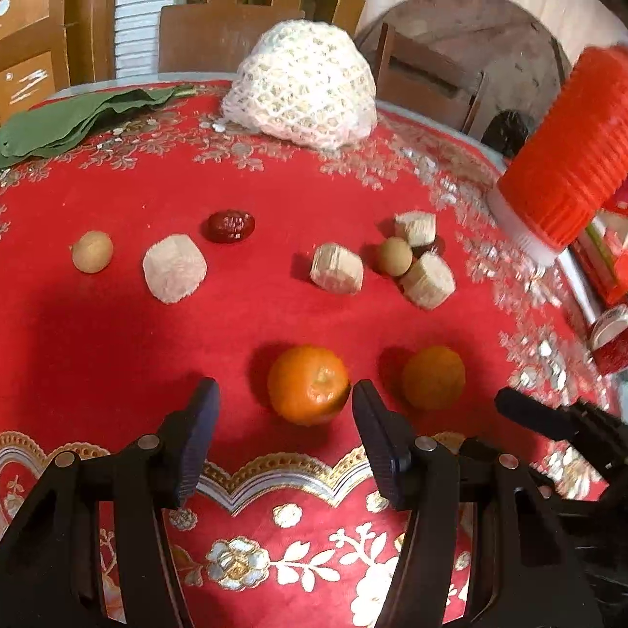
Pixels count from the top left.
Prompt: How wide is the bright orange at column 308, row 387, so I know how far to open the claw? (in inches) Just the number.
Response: 1.3

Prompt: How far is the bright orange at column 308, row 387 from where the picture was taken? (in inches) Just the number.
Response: 4.4

